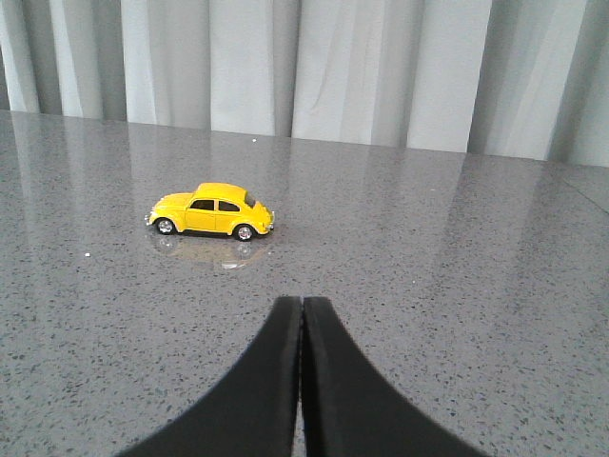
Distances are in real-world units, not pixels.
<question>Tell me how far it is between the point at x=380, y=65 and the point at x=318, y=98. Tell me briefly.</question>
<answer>approx 103 mm</answer>
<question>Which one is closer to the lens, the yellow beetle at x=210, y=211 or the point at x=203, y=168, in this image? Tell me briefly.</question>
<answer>The yellow beetle at x=210, y=211.</answer>
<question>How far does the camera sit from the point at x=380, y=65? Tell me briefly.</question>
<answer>Close to 692 mm.</answer>
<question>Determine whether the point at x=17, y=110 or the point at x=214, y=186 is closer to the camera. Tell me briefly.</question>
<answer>the point at x=214, y=186</answer>
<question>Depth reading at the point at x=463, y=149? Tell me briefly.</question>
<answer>Roughly 745 mm.</answer>
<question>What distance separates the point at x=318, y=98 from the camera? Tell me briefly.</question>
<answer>Maybe 720 mm.</answer>
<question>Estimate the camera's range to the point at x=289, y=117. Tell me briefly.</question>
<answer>Around 757 mm.</answer>
